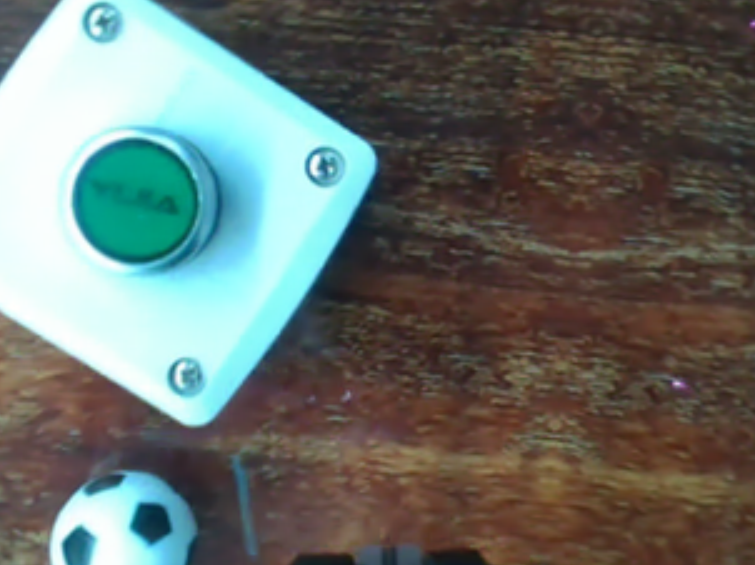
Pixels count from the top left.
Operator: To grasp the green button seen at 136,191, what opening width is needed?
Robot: 24mm
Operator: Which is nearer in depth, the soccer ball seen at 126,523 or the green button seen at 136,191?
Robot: The green button
